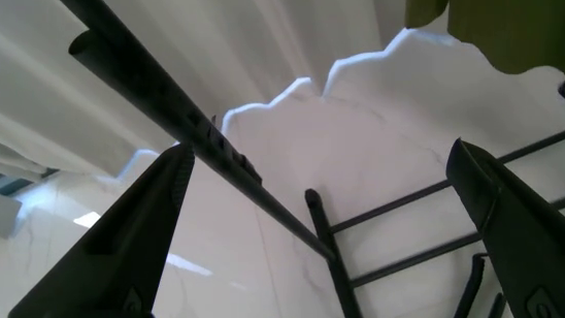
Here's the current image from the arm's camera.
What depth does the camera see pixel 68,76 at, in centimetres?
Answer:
The camera is 93cm from pixel 68,76.
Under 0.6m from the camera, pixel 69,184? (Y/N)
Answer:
N.
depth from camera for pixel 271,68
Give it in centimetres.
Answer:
Around 106cm.
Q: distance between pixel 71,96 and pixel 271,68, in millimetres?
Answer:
Around 595mm.
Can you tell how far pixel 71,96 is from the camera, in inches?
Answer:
Looks like 39in.
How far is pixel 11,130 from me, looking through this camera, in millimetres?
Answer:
I'd estimate 1016mm.
